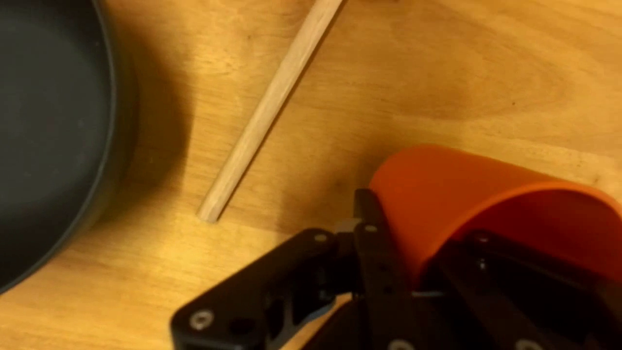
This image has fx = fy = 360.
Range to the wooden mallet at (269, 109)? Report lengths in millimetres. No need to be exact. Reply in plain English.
189mm from the camera.
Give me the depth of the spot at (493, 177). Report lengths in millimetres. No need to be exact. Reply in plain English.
117mm from the camera.
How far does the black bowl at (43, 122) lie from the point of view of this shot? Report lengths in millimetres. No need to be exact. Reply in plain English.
196mm.
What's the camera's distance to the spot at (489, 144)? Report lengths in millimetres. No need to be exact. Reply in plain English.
Its depth is about 200mm.
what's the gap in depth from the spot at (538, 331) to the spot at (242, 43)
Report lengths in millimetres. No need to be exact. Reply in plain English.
Roughly 124mm farther from the camera.
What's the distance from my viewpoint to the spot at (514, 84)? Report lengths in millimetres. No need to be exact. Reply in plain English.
The camera is 198mm from the spot at (514, 84).
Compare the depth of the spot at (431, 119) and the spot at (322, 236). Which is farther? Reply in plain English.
Looks like the spot at (431, 119).
